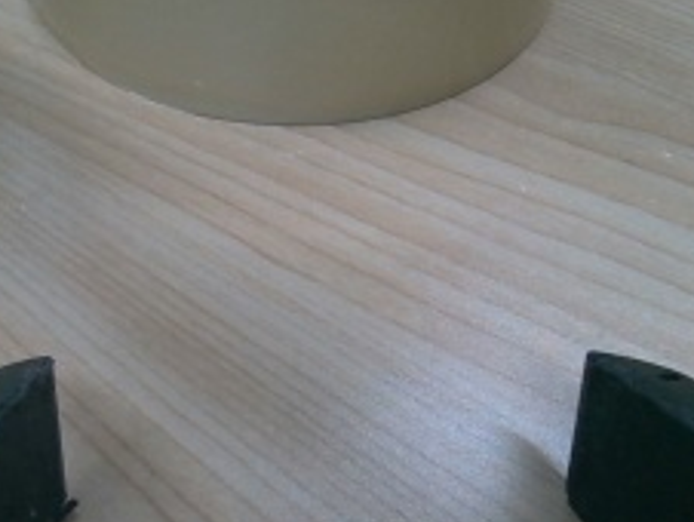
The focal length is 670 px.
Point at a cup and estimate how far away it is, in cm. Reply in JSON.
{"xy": [244, 47], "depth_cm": 12.6}
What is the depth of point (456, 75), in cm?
13.8
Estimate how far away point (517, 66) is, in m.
0.149
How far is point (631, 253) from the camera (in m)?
0.124
